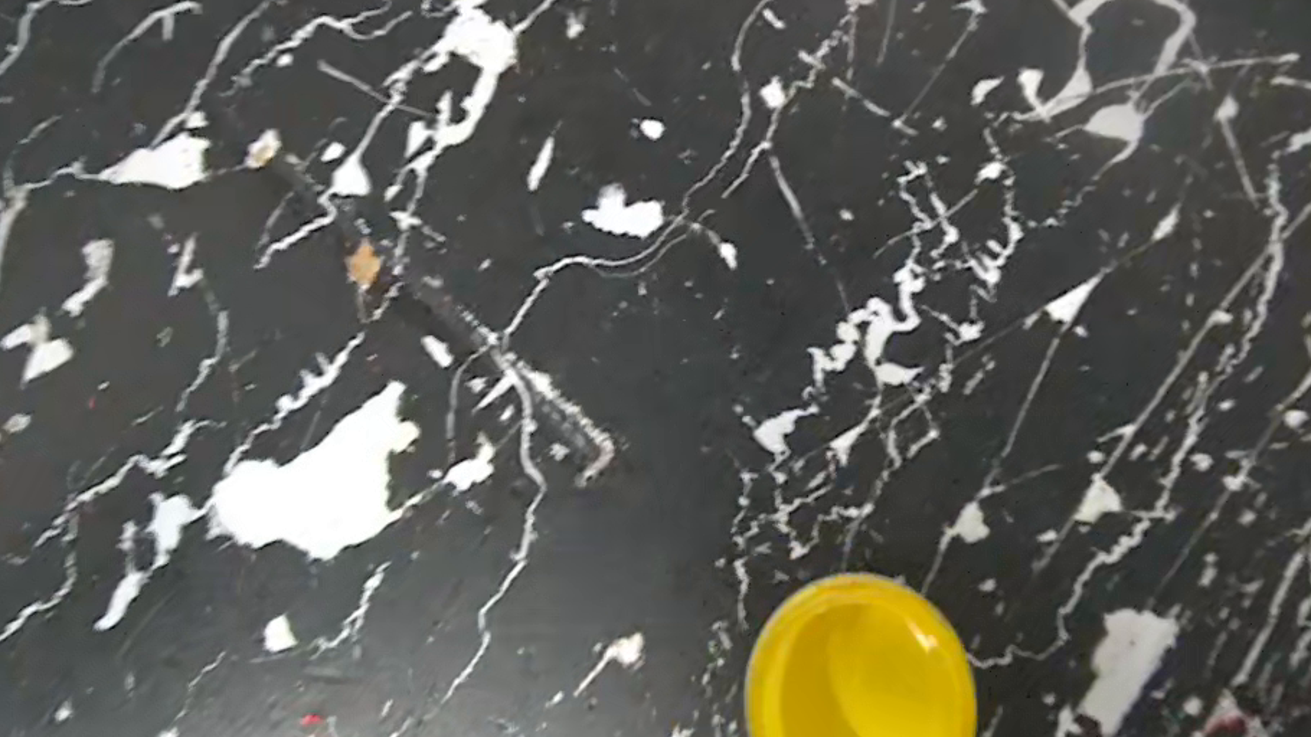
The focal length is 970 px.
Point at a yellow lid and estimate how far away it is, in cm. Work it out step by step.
Position in the image: (863, 704)
Endpoints: (745, 706), (976, 706)
Span in the image = 976 - 745 = 231 px
Actual span: about 3.1 cm
Depth = focal length * actual span / span in the image = 970 * 3.1 / 231 = 13.0 cm
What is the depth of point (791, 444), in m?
0.17
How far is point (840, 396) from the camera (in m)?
0.17
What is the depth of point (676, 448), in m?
0.17
